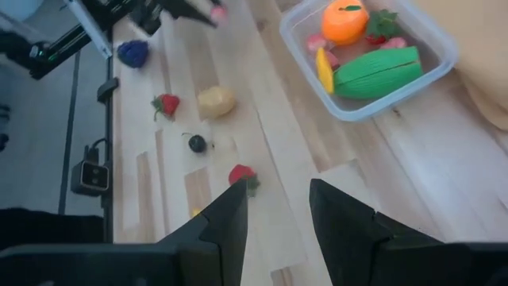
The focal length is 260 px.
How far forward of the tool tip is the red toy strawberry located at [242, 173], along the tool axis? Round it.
~17 centimeters.

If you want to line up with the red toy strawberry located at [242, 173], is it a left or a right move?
Left.

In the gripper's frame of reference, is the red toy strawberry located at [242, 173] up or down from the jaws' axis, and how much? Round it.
8 centimeters down.

